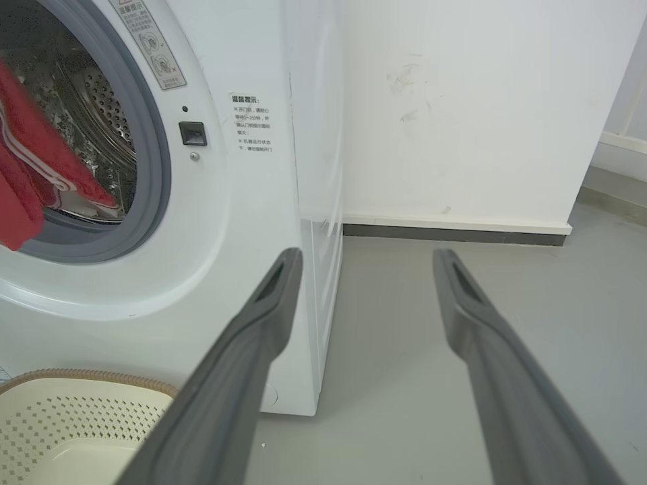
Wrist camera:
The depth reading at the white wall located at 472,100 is 31 in.
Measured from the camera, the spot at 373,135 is 35 in away.
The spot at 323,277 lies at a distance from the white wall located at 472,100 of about 24 in.
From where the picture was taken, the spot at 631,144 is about 45 in away.
